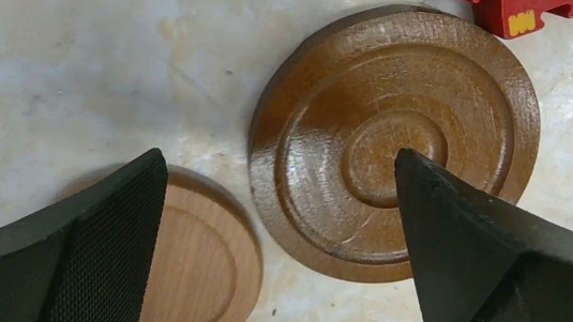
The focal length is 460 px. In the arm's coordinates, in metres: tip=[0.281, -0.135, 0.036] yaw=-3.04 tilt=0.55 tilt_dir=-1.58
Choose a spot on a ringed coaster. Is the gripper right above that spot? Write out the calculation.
Ringed coaster: at (401, 79)
Going straight down, the gripper lands at: (278, 146)
Gap right in the image ≈ 0.042 m
Gap up in the image ≈ 0.022 m
Image right, in the arm's axes = (cos(yaw), sin(yaw)) = (cos(-3.04), sin(-3.04)) = (-0.995, -0.101)
Image up, in the arm's axes = (-sin(yaw), cos(yaw)) = (0.101, -0.995)
Move = gap right × image right + gap up × image up = 0.042 × (-0.995, -0.101) + 0.022 × (0.101, -0.995) = (-0.040, -0.026) m
New position = tip + move = (0.281, -0.135) + (-0.040, -0.026) = (0.241, -0.161) m
Length of the move = √((-0.040)² + (-0.026)²) = 0.048 m
Lined up (within 0.02 m)? 0.048 ≥ 0.02, so no
